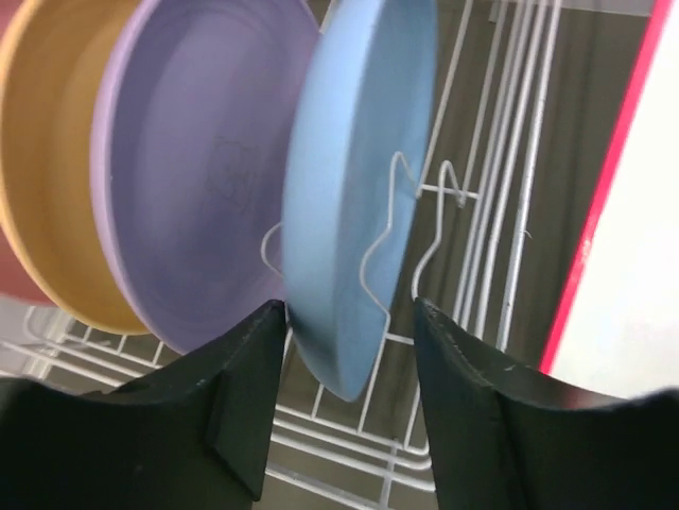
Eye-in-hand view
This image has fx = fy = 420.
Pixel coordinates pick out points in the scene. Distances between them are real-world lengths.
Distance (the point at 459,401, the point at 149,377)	0.060 m.
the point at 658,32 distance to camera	0.172 m.
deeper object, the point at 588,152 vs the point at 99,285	The point at 588,152.
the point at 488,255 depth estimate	0.289 m.
